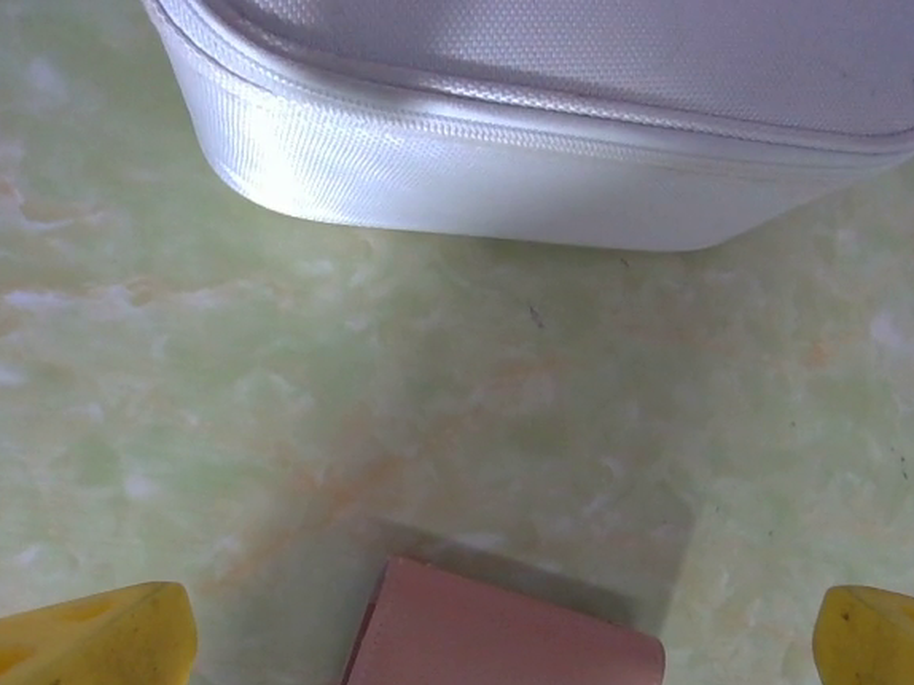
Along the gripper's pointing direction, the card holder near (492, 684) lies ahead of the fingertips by 61 mm.
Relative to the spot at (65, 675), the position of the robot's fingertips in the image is higher.
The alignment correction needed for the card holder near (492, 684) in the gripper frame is 3 mm left and 114 mm down.
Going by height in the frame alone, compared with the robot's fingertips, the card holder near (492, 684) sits lower.
